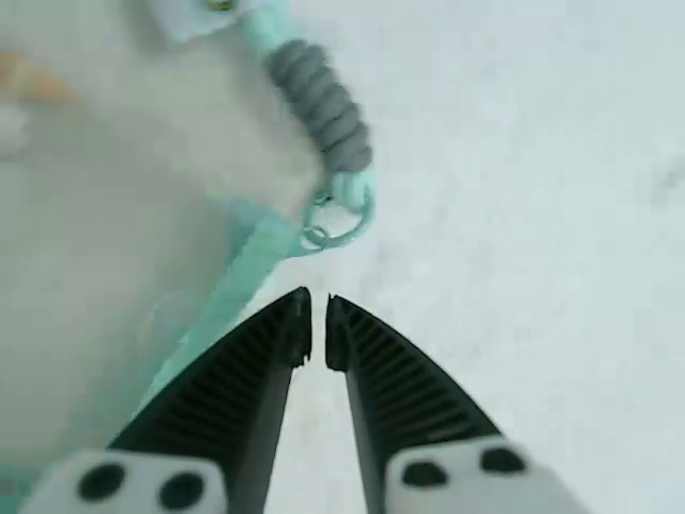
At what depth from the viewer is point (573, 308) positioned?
18.4 centimetres

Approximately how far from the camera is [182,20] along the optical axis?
14.4 cm

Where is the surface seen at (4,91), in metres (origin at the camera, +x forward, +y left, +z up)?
(0.136, 0.099, 0.047)

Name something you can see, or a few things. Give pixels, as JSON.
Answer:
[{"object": "teal ring", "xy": [344, 214]}]

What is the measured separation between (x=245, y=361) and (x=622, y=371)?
0.16 meters

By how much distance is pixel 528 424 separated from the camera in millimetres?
185

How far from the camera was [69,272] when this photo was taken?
14.6 centimetres

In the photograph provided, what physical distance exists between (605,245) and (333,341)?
11.9cm

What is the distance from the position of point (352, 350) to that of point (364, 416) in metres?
0.02

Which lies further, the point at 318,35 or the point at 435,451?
the point at 318,35

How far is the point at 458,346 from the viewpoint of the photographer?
0.18m

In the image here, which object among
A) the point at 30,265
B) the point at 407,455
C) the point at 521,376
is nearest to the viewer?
the point at 407,455

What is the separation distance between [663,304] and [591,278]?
36mm

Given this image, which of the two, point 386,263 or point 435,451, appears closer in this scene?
point 435,451

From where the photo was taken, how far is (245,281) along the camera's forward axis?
0.514 feet

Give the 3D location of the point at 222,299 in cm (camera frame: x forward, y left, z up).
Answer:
(15.6, 4.2, -1.4)

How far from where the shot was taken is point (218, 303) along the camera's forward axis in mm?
156

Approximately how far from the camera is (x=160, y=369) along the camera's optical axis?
0.15m
